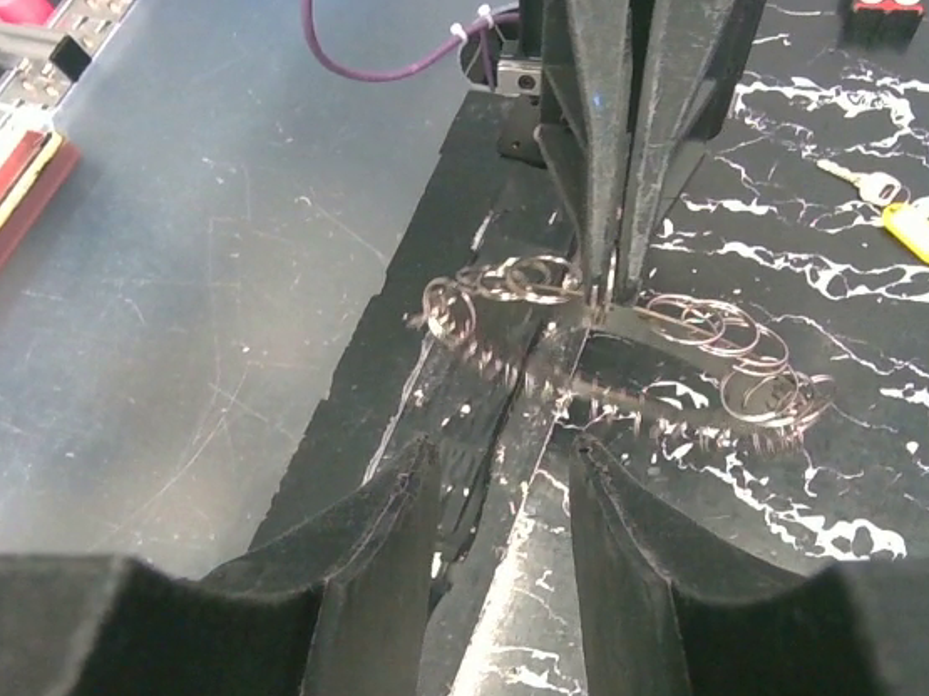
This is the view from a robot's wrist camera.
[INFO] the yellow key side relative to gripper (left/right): Right
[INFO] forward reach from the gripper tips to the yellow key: 24.6 centimeters
